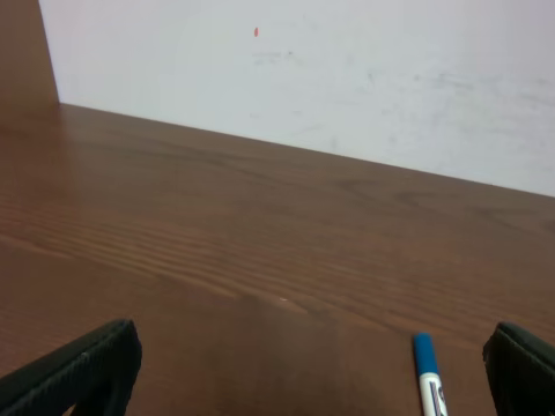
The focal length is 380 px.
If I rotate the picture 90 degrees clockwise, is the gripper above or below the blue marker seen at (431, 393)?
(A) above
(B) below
A
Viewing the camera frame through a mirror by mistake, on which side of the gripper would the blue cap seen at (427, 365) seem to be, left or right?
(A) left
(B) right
A
